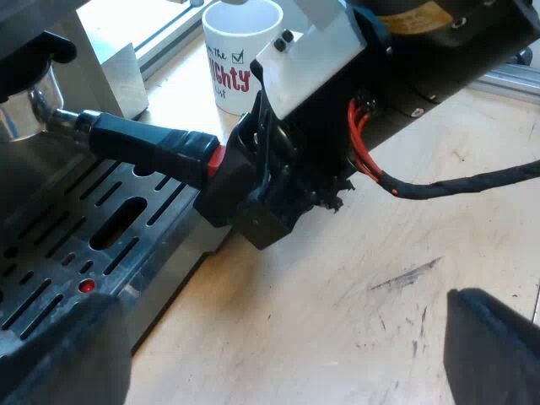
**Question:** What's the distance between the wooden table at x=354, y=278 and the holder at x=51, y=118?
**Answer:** 247 millimetres

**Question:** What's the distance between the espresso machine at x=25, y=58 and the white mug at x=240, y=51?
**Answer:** 243 millimetres

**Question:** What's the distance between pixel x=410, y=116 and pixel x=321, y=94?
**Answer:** 42 millimetres

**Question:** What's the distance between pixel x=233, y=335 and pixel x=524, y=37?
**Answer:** 273 millimetres

